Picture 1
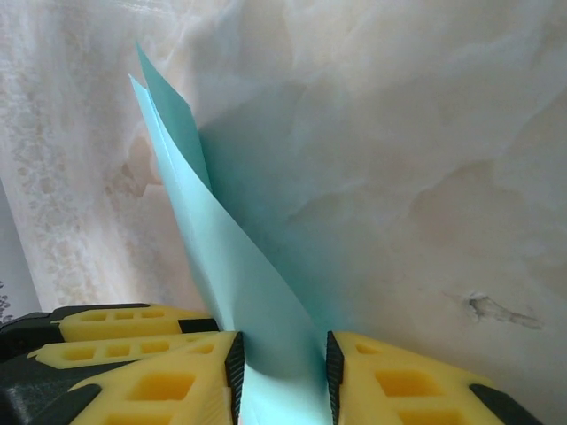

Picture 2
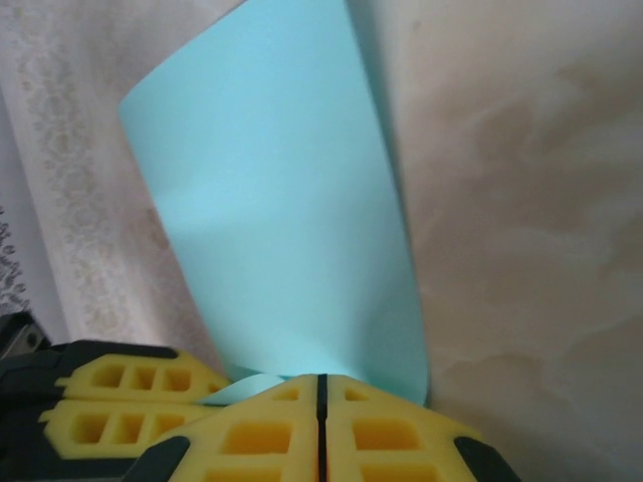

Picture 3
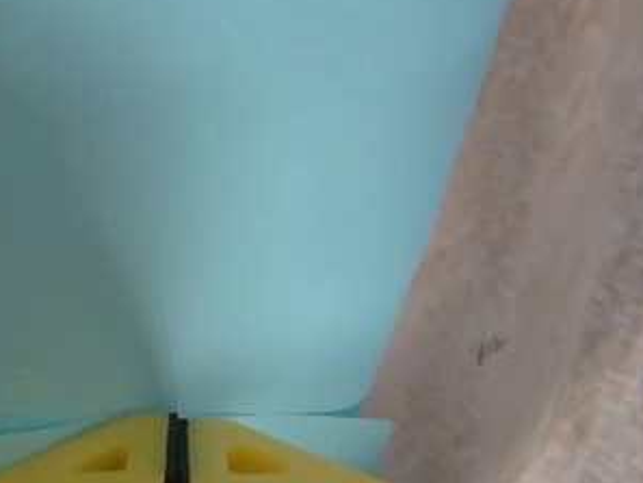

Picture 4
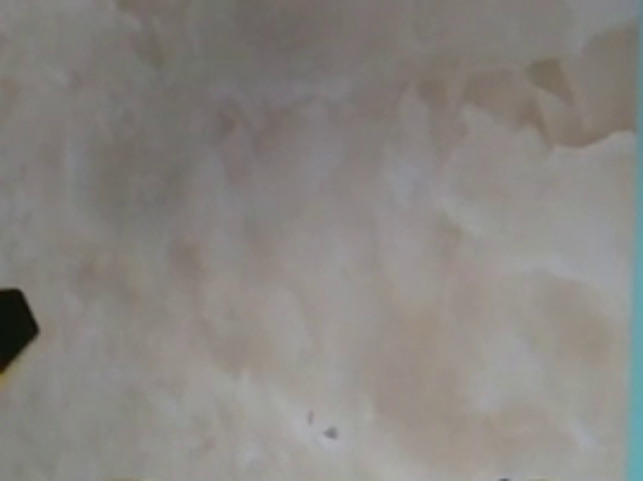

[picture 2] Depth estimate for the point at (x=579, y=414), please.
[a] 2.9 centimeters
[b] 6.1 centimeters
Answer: b
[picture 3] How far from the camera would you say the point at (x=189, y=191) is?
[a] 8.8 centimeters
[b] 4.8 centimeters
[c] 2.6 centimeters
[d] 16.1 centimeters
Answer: a
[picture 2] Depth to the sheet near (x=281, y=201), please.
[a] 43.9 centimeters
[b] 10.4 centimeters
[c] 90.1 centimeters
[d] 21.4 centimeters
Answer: b
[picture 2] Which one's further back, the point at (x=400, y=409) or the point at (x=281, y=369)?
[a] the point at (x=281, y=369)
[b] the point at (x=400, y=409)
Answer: a
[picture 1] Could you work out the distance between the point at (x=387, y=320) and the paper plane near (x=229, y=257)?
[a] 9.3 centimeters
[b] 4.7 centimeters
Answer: b
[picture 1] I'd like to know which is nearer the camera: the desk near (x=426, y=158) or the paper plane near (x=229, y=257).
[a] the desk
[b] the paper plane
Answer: a
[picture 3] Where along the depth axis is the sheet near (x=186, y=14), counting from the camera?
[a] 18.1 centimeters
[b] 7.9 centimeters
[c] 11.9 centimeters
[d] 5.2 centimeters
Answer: b
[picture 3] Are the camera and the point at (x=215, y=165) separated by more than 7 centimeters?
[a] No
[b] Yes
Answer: b
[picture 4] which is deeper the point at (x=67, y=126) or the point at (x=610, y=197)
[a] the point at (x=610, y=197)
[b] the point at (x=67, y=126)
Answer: b
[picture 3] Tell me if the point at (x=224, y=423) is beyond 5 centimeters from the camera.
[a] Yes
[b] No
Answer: a
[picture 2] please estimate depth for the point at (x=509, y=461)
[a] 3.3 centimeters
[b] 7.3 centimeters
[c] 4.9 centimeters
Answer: b
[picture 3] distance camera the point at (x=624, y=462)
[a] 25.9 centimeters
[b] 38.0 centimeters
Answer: b
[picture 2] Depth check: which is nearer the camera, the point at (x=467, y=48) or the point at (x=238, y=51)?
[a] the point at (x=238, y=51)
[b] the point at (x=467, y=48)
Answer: b
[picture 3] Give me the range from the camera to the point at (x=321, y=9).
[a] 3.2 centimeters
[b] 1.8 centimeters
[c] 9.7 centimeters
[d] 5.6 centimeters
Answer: c
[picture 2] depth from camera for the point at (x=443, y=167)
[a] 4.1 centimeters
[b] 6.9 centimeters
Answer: b
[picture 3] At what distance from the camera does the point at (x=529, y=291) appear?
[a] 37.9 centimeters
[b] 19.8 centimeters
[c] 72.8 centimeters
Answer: b
